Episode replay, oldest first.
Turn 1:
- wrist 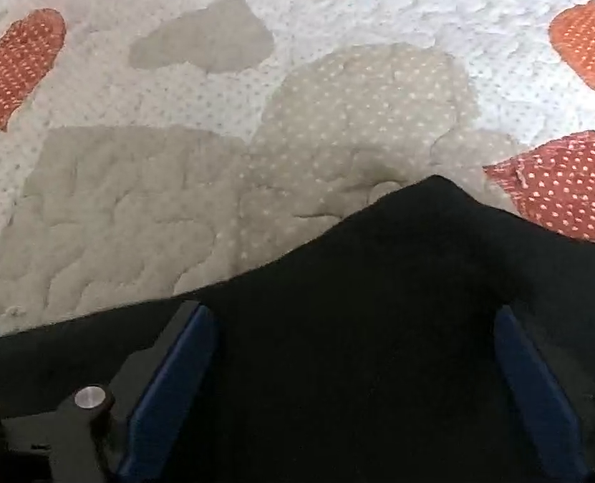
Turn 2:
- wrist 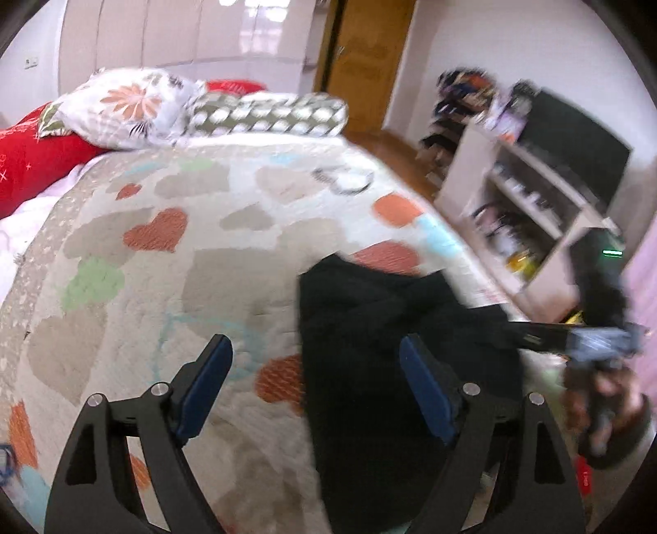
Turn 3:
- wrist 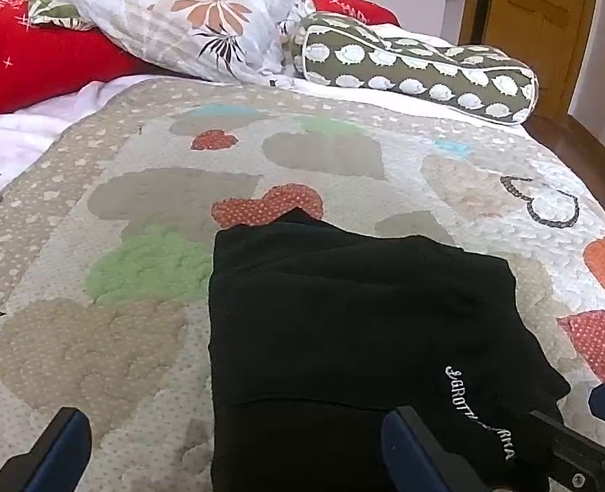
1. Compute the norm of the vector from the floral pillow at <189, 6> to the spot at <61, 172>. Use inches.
That's roughly 14.1 in.
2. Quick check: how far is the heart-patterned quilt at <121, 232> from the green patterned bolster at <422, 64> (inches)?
~20.5 in
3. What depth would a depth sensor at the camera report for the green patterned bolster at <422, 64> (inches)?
It's 23.6 in away.
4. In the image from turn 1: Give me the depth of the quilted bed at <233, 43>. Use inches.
Roughly 7.2 in.
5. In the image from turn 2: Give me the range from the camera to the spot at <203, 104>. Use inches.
Close to 18.0 in.
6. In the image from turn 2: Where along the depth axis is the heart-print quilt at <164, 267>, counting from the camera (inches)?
9.2 in or so.
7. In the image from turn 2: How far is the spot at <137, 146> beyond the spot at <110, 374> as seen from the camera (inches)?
10.9 in farther.
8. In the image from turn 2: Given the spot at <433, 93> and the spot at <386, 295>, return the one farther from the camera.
Looks like the spot at <433, 93>.
